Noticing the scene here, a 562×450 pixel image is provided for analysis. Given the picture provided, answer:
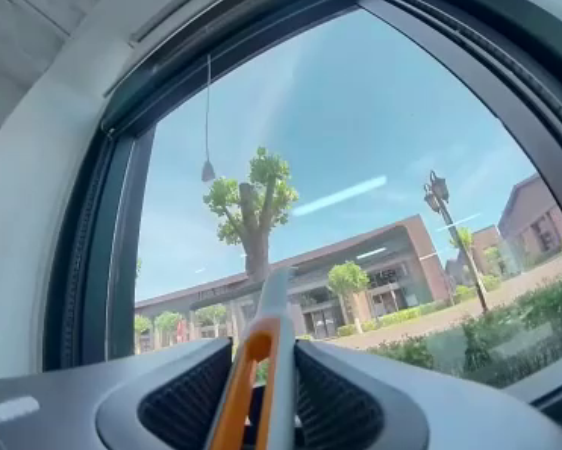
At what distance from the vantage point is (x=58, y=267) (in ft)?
1.22

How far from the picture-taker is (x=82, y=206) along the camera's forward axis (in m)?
0.46

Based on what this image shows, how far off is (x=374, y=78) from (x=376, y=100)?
0.191 feet

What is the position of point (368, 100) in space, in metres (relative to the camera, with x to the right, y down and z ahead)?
(0.151, -0.211, 0.351)

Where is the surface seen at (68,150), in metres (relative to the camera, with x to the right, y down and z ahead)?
(-0.601, -0.216, 0.487)

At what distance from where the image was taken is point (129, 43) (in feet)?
2.69

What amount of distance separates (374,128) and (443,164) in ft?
0.39

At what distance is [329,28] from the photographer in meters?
0.46

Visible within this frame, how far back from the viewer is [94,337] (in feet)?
1.18

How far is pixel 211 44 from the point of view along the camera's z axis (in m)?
0.45

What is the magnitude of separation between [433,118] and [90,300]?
71.3 centimetres

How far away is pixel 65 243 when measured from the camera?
15.97 inches

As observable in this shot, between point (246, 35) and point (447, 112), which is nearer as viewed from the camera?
point (447, 112)

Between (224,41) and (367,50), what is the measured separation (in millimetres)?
322

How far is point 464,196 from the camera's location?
0.24 metres

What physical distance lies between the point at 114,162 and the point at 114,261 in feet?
0.95

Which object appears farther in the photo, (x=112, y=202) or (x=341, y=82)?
(x=112, y=202)

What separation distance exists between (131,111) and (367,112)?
620mm

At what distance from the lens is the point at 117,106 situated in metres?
0.56

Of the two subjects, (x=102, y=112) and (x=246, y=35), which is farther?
(x=102, y=112)

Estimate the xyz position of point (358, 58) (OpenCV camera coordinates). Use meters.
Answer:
(0.157, -0.333, 0.390)

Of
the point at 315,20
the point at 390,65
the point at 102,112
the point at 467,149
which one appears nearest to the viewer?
the point at 467,149

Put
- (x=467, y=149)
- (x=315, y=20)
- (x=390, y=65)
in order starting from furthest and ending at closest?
(x=315, y=20) > (x=390, y=65) > (x=467, y=149)
